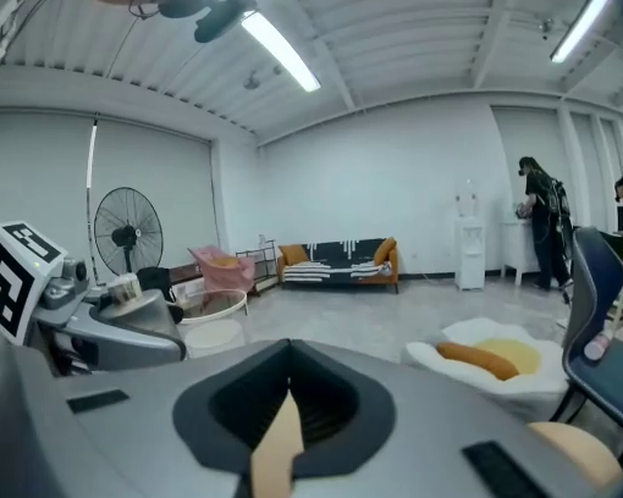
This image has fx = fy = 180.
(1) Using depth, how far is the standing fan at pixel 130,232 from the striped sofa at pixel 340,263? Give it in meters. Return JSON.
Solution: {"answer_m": 2.48}
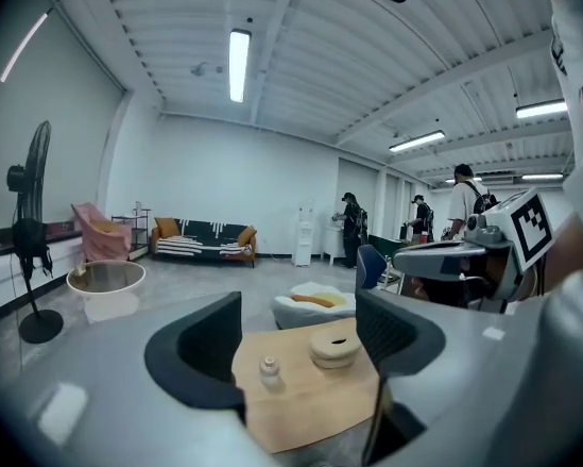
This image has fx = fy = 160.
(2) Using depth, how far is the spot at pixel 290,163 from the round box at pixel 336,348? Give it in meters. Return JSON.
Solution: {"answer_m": 3.44}
